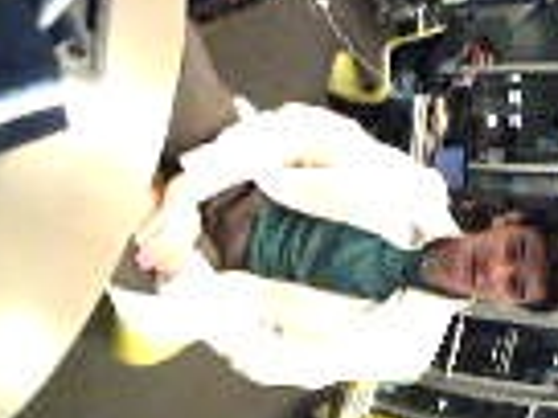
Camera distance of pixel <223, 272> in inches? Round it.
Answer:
24
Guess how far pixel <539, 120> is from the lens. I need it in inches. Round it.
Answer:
147
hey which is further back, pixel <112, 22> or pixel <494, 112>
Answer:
pixel <494, 112>
